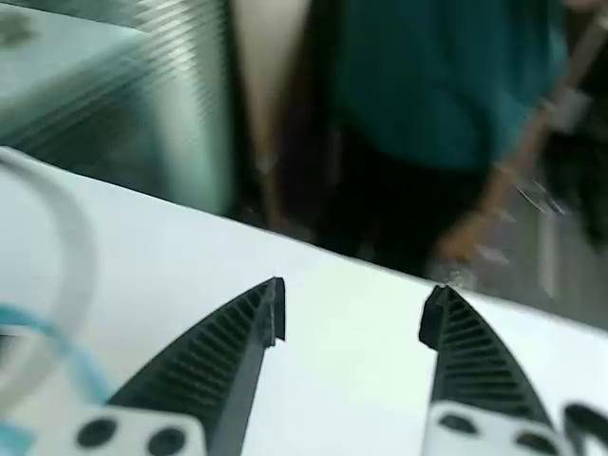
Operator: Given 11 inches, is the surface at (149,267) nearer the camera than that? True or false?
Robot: False.
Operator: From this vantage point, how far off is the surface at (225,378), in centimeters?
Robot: Looks like 9.1 centimeters.
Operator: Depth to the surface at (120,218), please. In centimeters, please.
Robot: Roughly 52.8 centimeters from the viewpoint.
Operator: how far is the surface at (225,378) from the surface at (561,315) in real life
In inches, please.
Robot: They're about 61.6 inches apart.
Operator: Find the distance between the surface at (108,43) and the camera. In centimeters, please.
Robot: I'd estimate 79.1 centimeters.
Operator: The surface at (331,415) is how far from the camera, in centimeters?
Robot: Around 37.2 centimeters.
